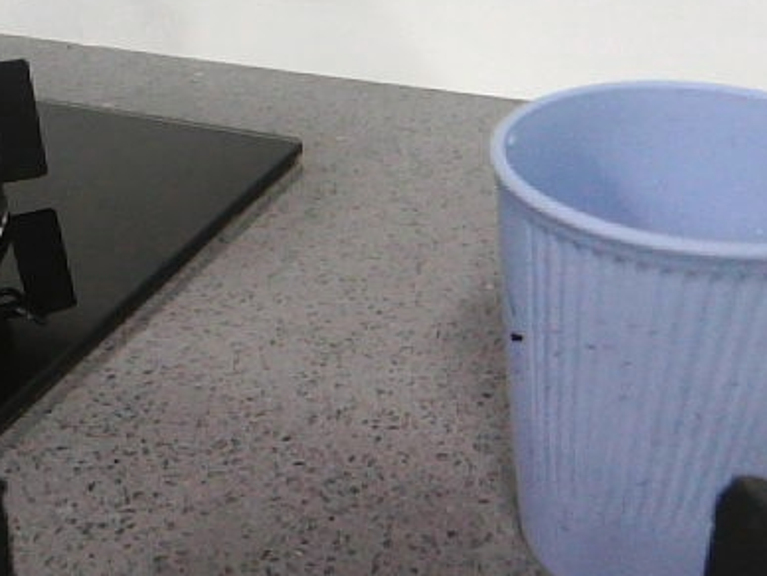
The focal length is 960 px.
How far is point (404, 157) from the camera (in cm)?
46.0
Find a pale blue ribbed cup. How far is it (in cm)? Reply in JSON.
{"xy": [712, 268], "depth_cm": 17.3}
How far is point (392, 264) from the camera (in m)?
0.378
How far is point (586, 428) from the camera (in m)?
0.206
